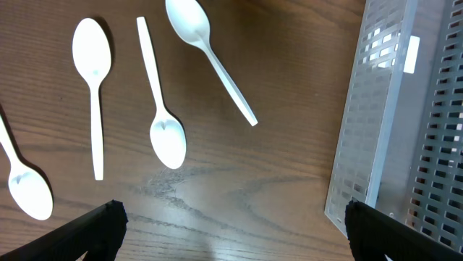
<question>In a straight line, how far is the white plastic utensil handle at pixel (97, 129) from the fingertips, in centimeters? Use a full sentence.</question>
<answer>The distance from the fingertips to the white plastic utensil handle at pixel (97, 129) is 21.9 cm.</answer>
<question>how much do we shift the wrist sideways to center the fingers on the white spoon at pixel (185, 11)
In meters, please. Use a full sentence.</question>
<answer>In the left-right direction, the white spoon at pixel (185, 11) is displaced from the claw by 0.052 m left.</answer>
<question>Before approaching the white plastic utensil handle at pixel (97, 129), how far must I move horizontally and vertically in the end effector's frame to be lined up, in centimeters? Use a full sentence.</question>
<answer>Aligning the claw with the white plastic utensil handle at pixel (97, 129) in the gripper's own frame takes 14.8 cm left and 3.8 cm down.</answer>
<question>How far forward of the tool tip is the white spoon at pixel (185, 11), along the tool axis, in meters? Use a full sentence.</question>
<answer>Along where the gripper points, the separation between its tips and the white spoon at pixel (185, 11) is 0.212 m.</answer>
